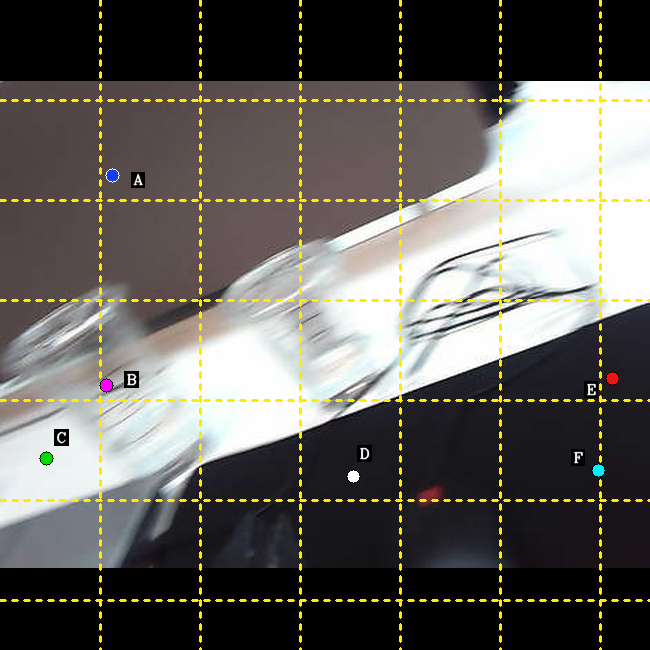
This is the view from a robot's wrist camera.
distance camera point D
~38.5 centimeters
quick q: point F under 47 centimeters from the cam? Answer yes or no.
Yes
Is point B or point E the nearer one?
Point E
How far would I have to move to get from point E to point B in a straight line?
~32.9 centimeters
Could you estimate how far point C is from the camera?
~66.1 centimeters
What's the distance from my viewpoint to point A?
~71.7 centimeters
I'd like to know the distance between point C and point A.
~31.8 centimeters
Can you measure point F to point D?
~14.2 centimeters
